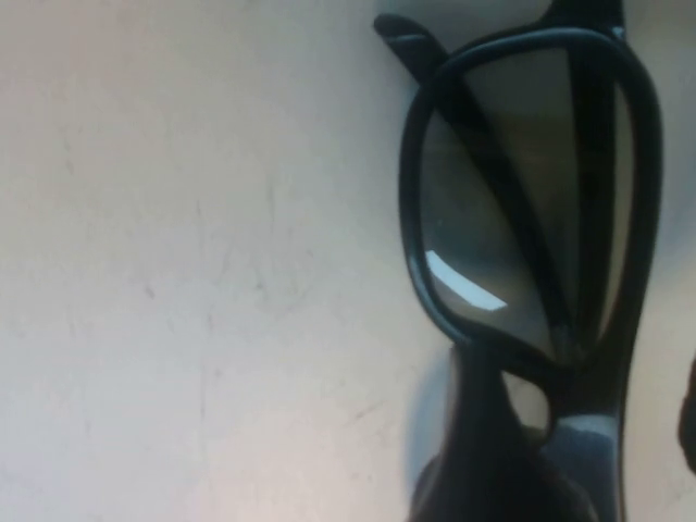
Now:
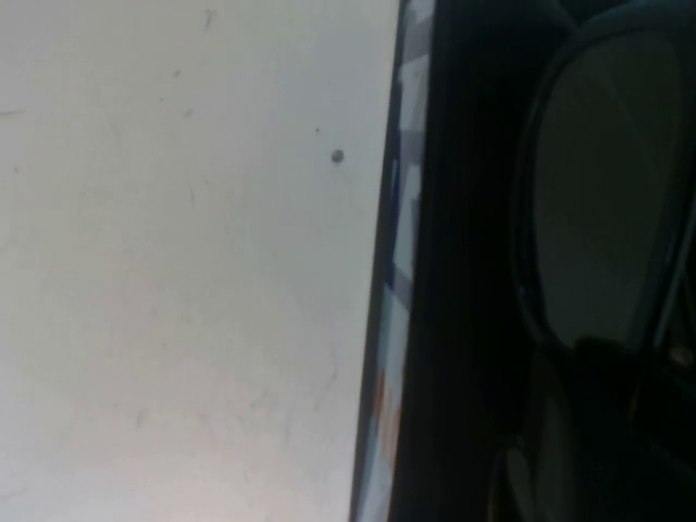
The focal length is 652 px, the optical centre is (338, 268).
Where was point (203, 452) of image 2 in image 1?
out of view
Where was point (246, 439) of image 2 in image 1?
out of view
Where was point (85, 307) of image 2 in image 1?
out of view
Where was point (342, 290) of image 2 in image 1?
out of view
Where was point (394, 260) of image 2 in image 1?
out of view
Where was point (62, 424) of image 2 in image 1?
out of view
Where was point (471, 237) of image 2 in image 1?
out of view
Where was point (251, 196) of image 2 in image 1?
out of view
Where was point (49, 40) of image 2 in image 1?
out of view
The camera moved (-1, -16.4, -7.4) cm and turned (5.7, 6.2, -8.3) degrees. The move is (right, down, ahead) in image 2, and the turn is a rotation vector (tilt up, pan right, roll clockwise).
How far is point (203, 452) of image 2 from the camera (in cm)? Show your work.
Same point in image 1: out of view, so can't triangulate
Depth by eye ~ 18.5 cm
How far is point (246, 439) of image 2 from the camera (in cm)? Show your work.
Same point in image 1: out of view, so can't triangulate
Depth by eye ~ 18.6 cm
